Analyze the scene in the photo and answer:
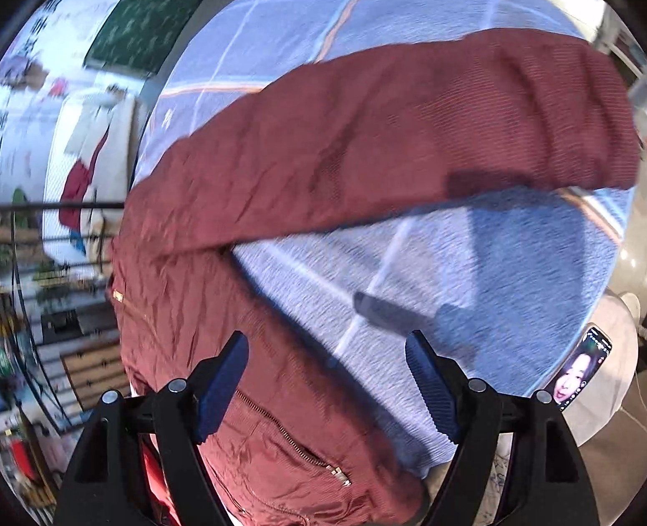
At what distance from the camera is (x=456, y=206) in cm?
15.0

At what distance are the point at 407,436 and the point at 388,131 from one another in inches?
8.96

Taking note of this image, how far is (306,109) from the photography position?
169mm

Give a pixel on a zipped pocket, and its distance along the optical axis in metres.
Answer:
[290,439], 0.204 metres

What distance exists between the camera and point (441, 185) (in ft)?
0.395

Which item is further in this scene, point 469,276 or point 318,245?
point 318,245

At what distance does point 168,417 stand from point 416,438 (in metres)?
0.195

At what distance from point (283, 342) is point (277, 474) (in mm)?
170

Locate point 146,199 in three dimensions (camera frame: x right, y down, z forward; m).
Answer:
(-0.256, -0.093, 0.297)

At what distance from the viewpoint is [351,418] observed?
163mm

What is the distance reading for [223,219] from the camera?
0.667 feet

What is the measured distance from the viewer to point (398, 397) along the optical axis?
17.6 cm

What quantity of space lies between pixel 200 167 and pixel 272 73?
127 millimetres

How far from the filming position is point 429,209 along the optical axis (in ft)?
0.526

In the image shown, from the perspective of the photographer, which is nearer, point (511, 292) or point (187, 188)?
point (511, 292)

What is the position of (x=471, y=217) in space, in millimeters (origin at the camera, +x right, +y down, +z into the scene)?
(96, -30, 145)

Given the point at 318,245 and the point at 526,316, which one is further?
the point at 318,245

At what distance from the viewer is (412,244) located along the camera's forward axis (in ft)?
0.550

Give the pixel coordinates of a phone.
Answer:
[582,369]

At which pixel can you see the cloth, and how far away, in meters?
(493, 265), 0.138 meters
